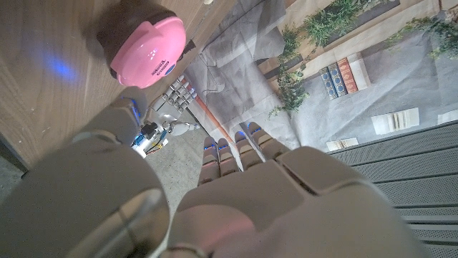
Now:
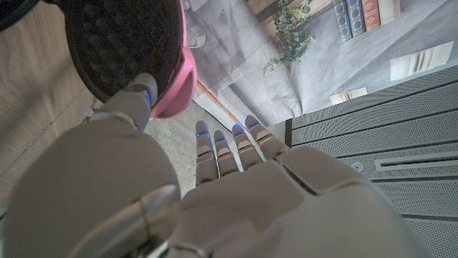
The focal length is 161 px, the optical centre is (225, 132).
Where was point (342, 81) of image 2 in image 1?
[335, 130]
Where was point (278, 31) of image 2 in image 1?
[280, 86]
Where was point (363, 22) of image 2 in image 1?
[345, 87]
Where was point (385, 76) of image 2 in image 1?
[370, 129]
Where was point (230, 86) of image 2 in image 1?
[240, 124]
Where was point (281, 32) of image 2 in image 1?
[282, 88]
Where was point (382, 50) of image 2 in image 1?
[363, 109]
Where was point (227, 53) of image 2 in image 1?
[240, 98]
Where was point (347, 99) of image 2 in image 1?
[341, 146]
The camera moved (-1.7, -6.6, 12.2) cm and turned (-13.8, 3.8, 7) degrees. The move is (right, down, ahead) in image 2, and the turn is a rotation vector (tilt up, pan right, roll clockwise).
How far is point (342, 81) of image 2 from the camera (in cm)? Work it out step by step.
In image 1: (335, 130)
Lens distortion: small
With the camera's turn undone = (335, 130) rotated by (13.8, -3.8, -7) degrees = (321, 78)
Disparity in x = 321 − 342 = -21 px
Pixels from centre = 321 − 225 = 96 px
Depth = (focal length × move right − pixels from centre × move ahead) / disparity = (161 × (-1.7) − 96 × 12.2) / (-21) = (-273.7 − 1171.2) / (-21) = -1444.9 / (-21) = 68.8 cm
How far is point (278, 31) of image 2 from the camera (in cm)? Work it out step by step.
In image 1: (280, 86)
Lens distortion: small, but non-square pixels can throw off triangulation
Estimated depth ≈ 59.4 cm
